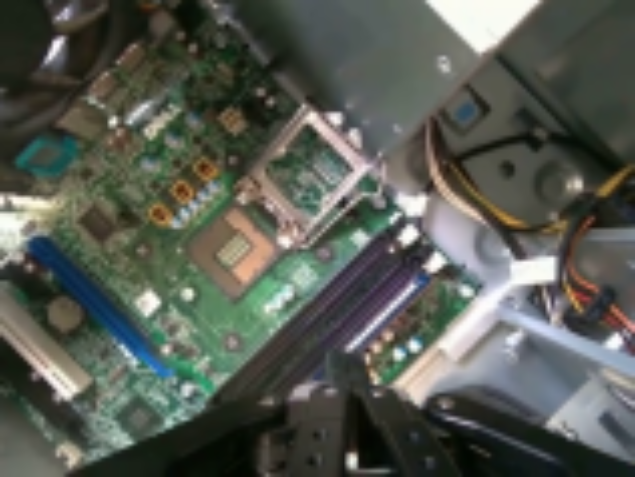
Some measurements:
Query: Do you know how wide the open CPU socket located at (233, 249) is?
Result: about 4.0 cm
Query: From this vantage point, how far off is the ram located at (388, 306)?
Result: about 21.3 cm
